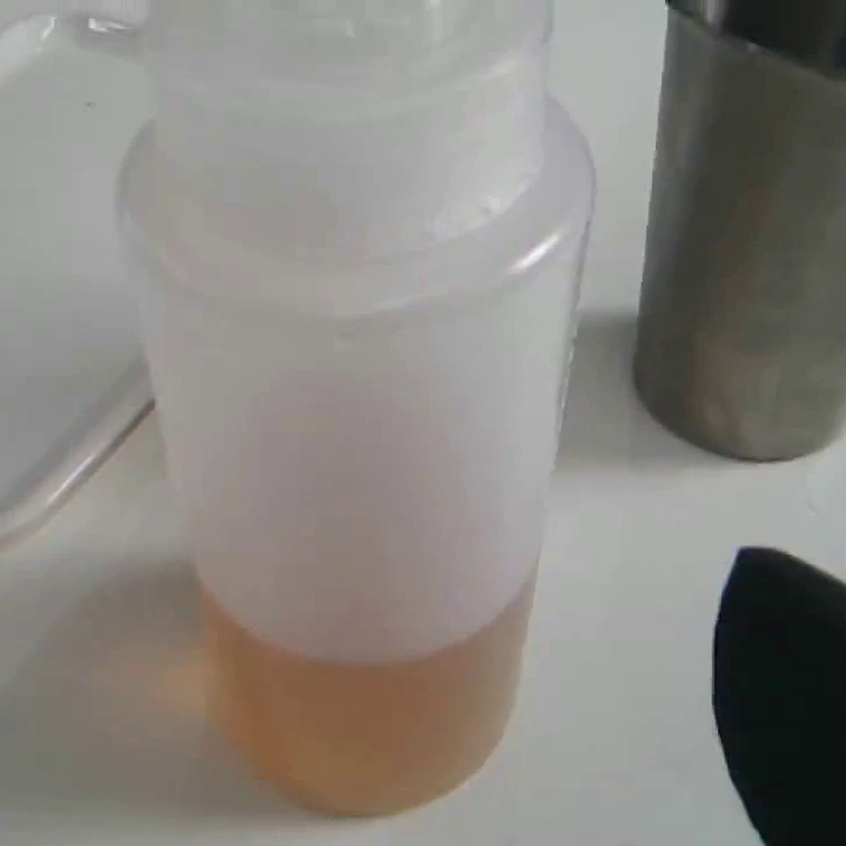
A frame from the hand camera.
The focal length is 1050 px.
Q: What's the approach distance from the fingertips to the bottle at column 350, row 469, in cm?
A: 3.5 centimeters or so.
